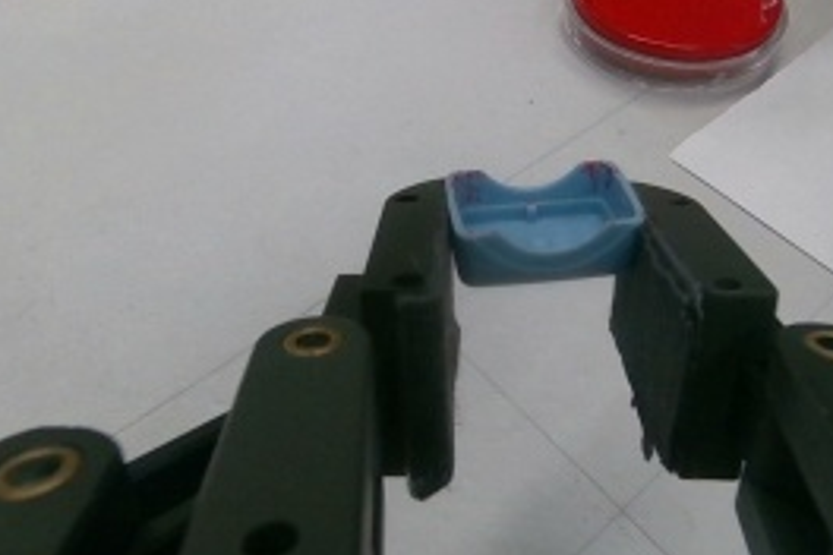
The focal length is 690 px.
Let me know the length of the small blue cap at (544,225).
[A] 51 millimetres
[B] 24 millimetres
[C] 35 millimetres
B
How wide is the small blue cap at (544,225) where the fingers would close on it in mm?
12 millimetres.
